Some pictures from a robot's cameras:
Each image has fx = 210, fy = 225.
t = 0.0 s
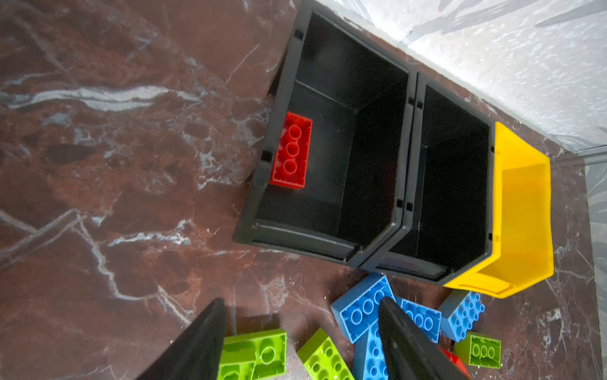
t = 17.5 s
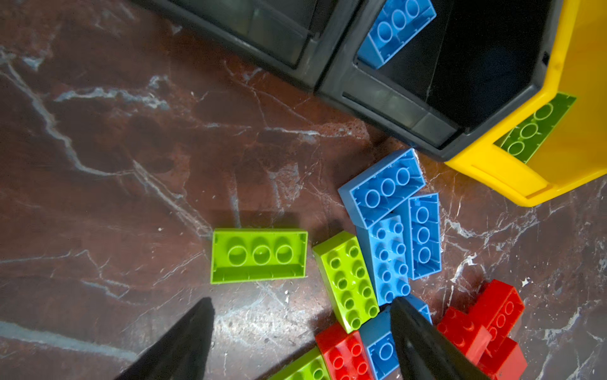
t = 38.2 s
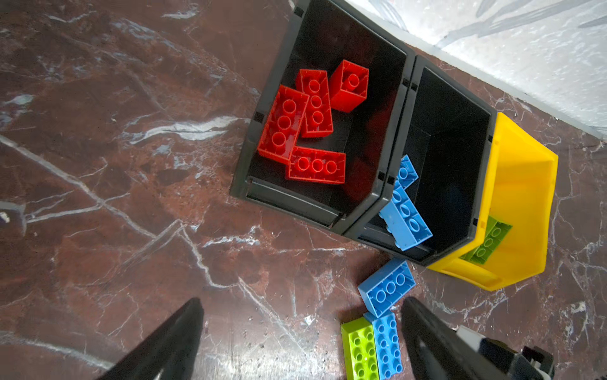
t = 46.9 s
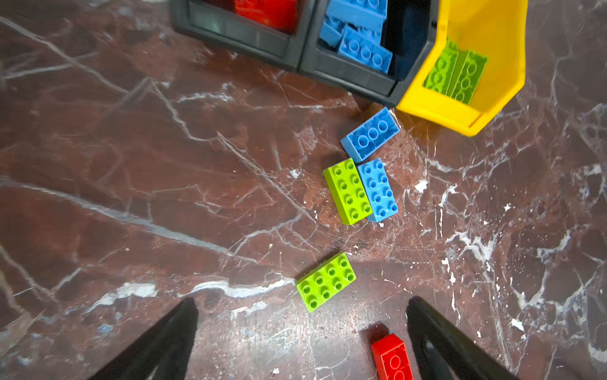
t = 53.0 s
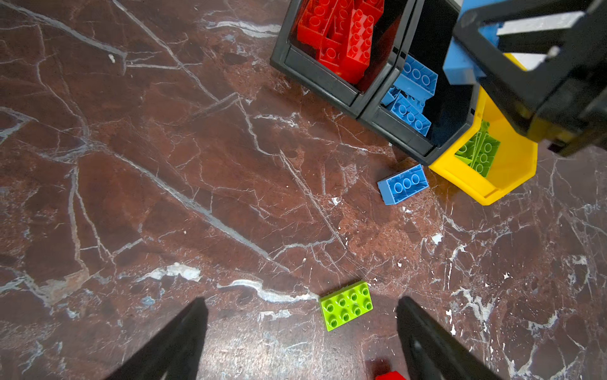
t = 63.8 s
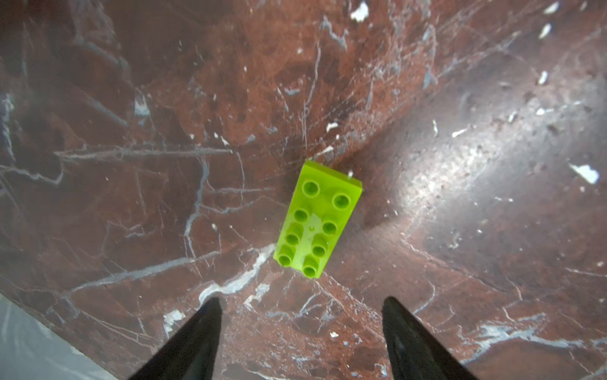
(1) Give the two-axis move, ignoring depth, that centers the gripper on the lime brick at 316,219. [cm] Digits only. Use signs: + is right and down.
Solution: [0.8, -2.2]
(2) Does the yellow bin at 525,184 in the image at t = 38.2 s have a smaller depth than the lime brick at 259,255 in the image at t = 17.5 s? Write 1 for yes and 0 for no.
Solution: 0
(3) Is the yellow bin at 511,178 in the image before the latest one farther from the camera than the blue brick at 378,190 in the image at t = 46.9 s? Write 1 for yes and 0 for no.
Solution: 1
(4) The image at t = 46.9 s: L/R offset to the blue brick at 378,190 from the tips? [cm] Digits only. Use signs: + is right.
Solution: 8.8
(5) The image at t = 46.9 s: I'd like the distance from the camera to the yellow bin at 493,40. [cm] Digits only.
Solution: 26.7
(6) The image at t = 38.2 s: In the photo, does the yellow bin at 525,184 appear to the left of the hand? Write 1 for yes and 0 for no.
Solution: 0
